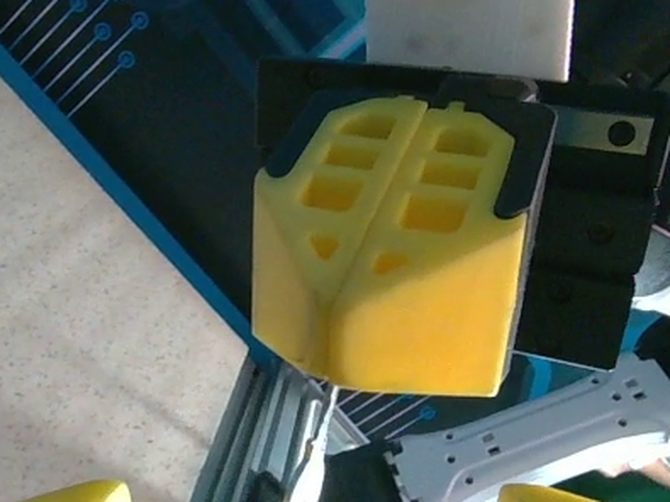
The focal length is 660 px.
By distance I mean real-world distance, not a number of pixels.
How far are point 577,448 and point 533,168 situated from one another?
0.373 meters

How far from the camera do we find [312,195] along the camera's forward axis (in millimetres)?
123

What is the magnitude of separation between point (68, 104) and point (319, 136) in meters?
0.675

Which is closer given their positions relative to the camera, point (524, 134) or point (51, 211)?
point (524, 134)

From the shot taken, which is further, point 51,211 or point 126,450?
point 51,211

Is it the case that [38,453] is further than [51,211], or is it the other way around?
[51,211]

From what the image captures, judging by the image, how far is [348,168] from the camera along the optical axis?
0.411ft

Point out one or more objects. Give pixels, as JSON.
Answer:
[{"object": "thin silvery key", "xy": [302, 499]}]

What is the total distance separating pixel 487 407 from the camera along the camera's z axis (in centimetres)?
77.4

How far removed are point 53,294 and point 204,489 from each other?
199mm

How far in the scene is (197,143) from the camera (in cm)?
72.8

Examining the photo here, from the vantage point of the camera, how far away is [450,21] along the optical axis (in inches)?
6.55

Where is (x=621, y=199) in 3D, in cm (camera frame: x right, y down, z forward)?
(6.8, -1.2, 16.0)

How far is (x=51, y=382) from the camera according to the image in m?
0.459

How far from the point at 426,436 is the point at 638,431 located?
0.139 metres

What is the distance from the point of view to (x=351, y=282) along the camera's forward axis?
0.102 m

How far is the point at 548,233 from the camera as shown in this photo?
16.5cm

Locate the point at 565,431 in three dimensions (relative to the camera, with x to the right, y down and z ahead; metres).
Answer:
(0.156, 0.123, 0.450)
